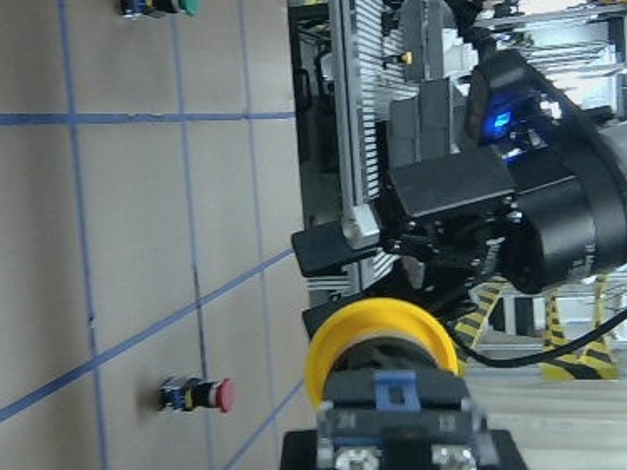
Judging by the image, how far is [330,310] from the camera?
343mm

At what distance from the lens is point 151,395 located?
34.70 inches

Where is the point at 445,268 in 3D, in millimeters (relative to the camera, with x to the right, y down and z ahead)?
(66, 17, 385)

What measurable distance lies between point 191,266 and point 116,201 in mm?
193

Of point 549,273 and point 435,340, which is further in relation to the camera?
point 549,273

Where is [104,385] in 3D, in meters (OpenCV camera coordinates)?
(-0.209, 0.150, 0.791)

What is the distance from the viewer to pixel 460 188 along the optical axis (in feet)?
1.130

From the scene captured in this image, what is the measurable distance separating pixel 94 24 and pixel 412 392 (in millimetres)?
732

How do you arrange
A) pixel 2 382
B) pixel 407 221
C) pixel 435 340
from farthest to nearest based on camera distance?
pixel 2 382, pixel 407 221, pixel 435 340

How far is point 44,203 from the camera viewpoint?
0.705 metres

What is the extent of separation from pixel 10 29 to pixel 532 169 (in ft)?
1.603

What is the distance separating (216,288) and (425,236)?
0.731 m

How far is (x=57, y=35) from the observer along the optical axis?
0.728 meters

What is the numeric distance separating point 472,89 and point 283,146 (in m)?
0.924

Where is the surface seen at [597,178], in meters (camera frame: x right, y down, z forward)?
(0.140, -0.028, 0.377)

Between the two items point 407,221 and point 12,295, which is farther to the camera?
point 12,295

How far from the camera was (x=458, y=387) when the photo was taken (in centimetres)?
14.9

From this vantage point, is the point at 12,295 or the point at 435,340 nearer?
the point at 435,340

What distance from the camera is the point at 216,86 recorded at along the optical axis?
108.5cm

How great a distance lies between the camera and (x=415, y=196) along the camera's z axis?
34.1cm

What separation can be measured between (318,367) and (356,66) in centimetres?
187.2

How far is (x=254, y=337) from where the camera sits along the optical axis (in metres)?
1.199

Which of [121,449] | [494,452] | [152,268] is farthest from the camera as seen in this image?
[152,268]
